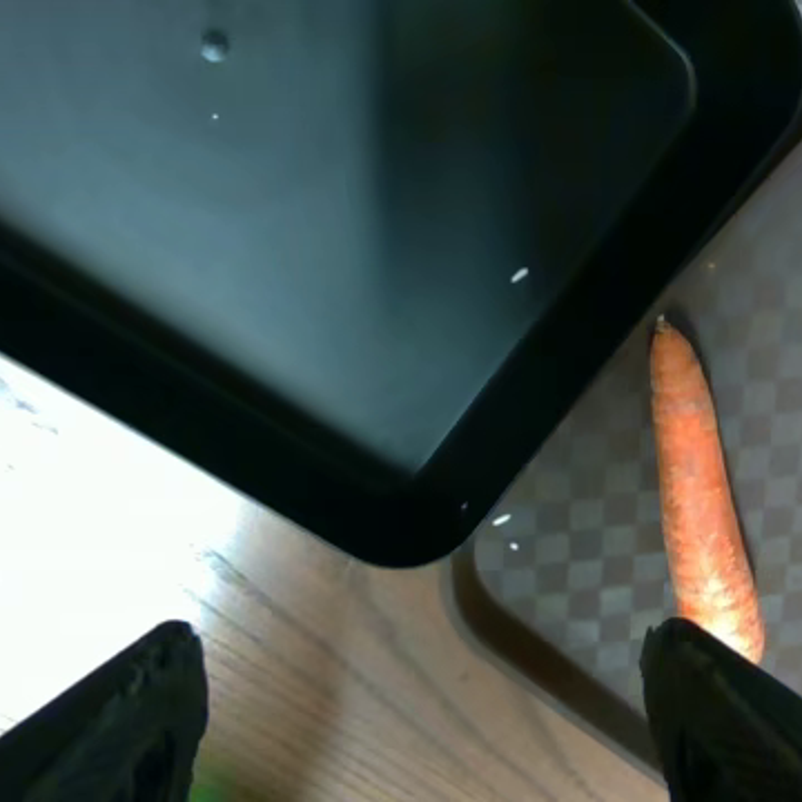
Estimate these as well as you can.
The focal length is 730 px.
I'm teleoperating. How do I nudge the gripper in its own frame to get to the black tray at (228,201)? 5.6 cm left, 3.2 cm up, 14.5 cm forward
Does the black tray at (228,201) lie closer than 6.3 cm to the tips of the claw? No
